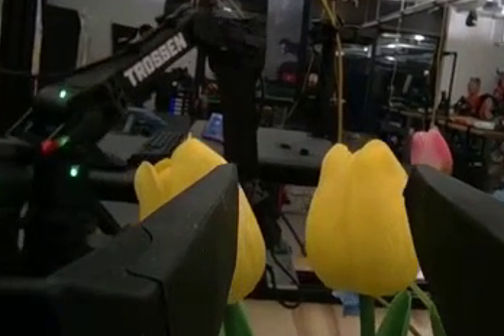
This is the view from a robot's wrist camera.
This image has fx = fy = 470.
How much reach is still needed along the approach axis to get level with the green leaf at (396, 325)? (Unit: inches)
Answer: 0.9 inches
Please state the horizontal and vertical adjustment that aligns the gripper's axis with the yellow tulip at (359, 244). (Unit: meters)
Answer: 0.012 meters right, 0.030 meters down
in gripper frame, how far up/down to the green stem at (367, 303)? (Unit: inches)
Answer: 2.0 inches down
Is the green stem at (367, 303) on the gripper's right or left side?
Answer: right
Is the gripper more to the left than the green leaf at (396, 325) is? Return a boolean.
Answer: true
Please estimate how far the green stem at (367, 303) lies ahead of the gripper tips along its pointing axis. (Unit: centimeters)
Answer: 1.7 centimeters
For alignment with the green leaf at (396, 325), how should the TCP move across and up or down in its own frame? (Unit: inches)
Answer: 1.1 inches right, 2.7 inches down
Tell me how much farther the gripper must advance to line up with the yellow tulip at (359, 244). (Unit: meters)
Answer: 0.017 meters
